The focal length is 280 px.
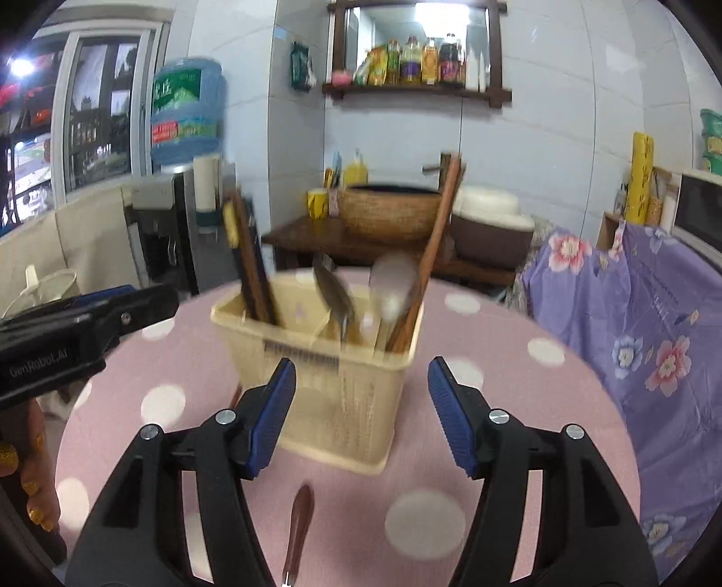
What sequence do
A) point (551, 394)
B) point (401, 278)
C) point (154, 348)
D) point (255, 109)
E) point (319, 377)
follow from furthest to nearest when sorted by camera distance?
point (255, 109), point (154, 348), point (551, 394), point (401, 278), point (319, 377)

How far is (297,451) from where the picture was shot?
9.31 inches

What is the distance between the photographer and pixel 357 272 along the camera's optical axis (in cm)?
61.7

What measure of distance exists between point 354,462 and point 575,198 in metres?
1.22

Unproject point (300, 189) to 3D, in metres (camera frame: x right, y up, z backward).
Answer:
(-0.248, 0.407, -1.041)

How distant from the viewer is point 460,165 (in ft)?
0.57

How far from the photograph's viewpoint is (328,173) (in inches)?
43.78

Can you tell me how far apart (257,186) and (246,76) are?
42.5 centimetres

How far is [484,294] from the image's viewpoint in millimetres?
730

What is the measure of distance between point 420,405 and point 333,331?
155 millimetres

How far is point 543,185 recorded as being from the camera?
0.89 metres

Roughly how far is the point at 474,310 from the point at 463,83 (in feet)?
2.78

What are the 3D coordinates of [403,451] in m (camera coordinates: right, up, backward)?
(0.042, -0.160, -0.244)

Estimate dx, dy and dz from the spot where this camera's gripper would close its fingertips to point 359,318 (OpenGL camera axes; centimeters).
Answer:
(-0.3, 1.5, -9.1)

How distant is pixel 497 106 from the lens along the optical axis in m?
0.80

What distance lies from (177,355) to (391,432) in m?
0.33

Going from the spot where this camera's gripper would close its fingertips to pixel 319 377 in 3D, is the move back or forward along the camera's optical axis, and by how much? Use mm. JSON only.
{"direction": "forward", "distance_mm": 38}

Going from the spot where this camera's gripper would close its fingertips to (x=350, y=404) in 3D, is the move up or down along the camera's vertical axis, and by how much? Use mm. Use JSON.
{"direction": "down", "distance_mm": 38}

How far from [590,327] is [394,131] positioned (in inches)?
39.24

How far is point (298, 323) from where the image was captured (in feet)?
0.78

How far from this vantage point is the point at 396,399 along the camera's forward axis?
0.17 m

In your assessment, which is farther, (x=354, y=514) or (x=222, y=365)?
(x=222, y=365)

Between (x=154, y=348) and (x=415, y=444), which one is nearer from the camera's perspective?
(x=415, y=444)

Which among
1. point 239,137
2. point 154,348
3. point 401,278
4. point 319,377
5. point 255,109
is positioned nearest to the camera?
point 319,377

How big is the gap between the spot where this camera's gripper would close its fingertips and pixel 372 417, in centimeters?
6.8

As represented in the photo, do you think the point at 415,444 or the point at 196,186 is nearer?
the point at 415,444

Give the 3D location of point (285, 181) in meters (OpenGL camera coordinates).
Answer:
(-0.282, 0.403, -0.938)
